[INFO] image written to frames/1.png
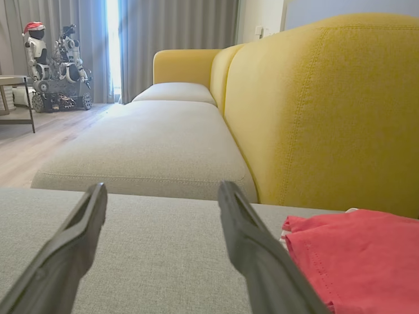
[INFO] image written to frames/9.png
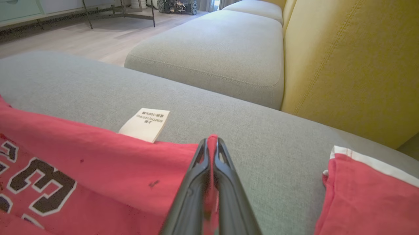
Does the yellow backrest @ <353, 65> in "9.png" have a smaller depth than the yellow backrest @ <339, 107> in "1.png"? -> Yes.
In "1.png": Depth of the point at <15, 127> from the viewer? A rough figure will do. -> 7 ft.
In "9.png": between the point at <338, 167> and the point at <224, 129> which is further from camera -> The point at <224, 129>.
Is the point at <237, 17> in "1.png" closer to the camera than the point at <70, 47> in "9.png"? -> No.
